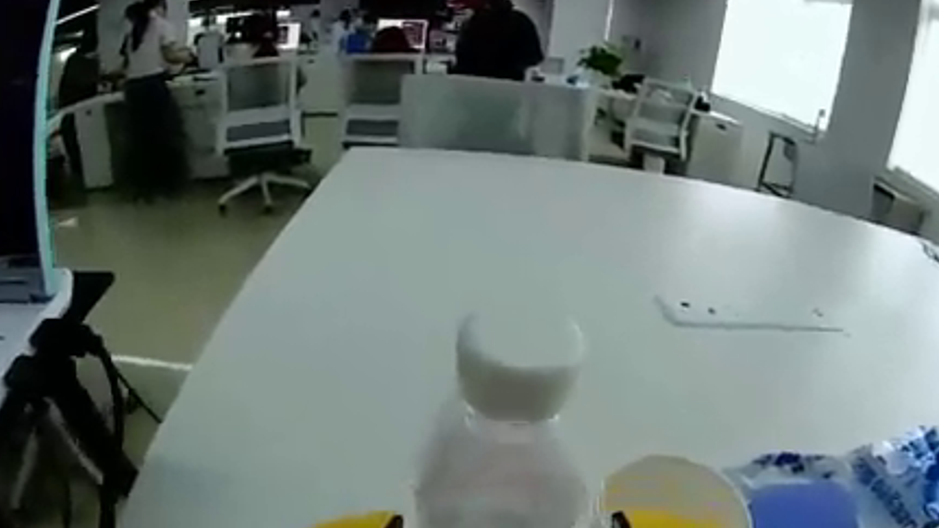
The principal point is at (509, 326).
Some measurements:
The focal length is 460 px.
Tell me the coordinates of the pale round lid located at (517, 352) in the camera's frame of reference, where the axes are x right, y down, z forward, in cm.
0.2, 0.9, 10.5
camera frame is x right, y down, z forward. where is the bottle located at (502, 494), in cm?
-0.2, 5.0, 12.1
